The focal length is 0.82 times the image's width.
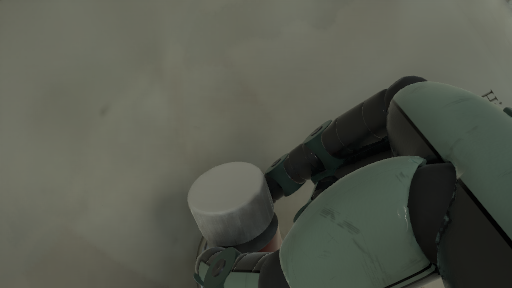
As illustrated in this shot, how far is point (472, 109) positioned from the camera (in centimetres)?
8.6

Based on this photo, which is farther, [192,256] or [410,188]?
[192,256]

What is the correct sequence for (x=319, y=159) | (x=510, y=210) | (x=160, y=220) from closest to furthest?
(x=510, y=210) → (x=319, y=159) → (x=160, y=220)

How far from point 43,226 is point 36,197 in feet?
0.034

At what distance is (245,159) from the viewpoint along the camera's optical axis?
21.9 centimetres

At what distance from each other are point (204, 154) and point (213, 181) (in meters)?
0.063

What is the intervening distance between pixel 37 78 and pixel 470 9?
0.156 m

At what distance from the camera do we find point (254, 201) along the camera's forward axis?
134mm

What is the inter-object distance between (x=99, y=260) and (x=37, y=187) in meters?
0.038

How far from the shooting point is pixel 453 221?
6.7 centimetres

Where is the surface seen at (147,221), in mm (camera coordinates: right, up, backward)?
(-48, -34, -186)

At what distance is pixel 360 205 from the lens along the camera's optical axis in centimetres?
7.8

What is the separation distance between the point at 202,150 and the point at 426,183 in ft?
0.468

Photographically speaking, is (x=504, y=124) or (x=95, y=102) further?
(x=95, y=102)

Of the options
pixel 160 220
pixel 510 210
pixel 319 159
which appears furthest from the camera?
pixel 160 220

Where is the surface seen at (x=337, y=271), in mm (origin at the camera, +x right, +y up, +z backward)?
(16, -25, -81)

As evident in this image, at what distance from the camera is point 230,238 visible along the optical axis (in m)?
0.137

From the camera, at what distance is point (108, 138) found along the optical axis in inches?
6.69

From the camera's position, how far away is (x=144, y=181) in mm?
187

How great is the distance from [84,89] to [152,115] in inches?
1.34

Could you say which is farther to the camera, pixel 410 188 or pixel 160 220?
pixel 160 220

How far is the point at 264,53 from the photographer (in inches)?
7.08

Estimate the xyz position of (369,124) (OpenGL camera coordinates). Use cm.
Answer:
(3.4, 0.6, -12.5)
